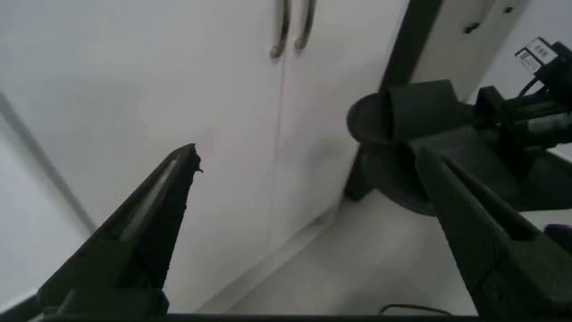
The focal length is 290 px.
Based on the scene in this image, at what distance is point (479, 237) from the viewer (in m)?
0.085

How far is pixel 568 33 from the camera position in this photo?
40.54 inches

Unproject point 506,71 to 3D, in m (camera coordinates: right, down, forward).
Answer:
(0.941, -0.395, 1.220)

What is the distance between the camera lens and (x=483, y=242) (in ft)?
0.275

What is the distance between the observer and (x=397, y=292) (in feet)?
2.501

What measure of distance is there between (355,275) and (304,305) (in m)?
0.159

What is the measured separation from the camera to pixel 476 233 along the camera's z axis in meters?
0.087

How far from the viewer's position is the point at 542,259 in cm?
7.2

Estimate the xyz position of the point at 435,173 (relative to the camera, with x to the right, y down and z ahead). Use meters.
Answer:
(0.059, 0.004, 0.113)

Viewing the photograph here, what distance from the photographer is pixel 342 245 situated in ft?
2.727

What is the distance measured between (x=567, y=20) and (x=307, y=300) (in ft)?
4.266

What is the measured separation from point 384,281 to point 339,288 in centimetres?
12.7

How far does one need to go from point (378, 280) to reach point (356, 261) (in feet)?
0.236

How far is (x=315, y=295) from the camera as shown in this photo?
2.348 feet

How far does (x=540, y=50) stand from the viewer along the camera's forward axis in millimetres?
289

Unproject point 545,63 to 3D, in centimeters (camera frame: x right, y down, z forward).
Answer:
(25.8, -9.9, 28.4)
